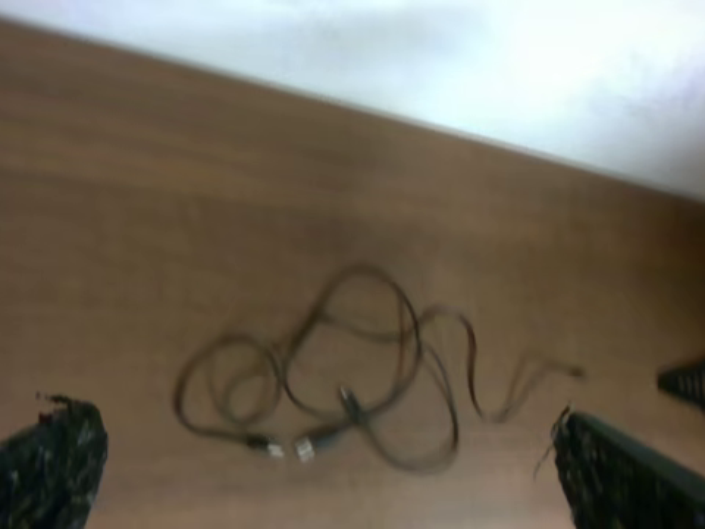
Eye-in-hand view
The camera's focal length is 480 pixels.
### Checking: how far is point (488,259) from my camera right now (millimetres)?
618

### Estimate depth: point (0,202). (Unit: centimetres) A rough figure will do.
38

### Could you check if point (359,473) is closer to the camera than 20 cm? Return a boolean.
false

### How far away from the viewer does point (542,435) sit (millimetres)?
571

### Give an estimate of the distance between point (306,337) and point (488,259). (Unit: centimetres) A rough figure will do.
28

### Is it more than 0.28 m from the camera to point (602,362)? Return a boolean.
true

